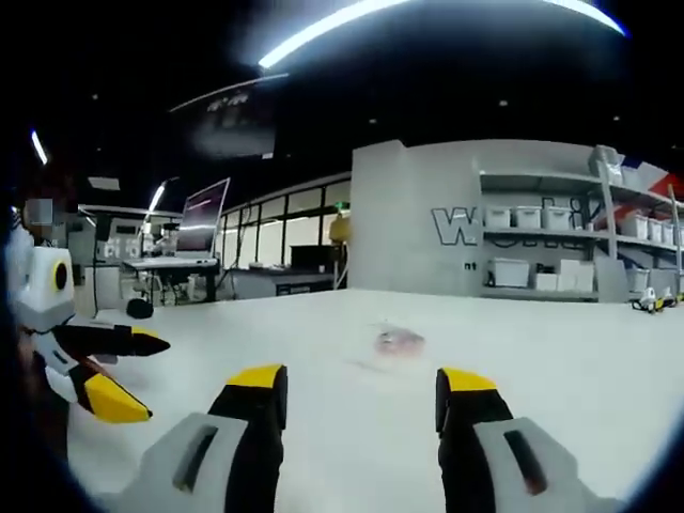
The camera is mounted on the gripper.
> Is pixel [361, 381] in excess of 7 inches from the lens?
yes
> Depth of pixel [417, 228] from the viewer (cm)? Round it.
around 274 centimeters
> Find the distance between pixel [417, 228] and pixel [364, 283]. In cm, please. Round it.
around 100 centimeters
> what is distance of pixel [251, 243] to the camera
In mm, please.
around 4913 millimeters
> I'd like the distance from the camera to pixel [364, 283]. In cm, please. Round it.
around 299 centimeters
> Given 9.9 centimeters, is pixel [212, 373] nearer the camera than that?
no
